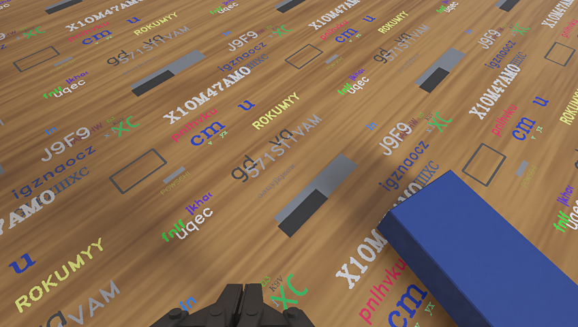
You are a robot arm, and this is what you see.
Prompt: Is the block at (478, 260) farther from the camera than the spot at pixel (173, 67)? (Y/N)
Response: N

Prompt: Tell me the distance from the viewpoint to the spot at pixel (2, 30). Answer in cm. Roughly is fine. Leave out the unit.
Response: 28

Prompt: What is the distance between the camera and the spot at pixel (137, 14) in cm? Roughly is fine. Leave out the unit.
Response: 29

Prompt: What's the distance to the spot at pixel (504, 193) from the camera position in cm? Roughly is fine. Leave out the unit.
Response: 19

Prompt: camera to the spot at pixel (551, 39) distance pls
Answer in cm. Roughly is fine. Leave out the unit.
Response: 28

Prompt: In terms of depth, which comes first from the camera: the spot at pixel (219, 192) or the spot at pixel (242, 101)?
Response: spot at pixel (219, 192)

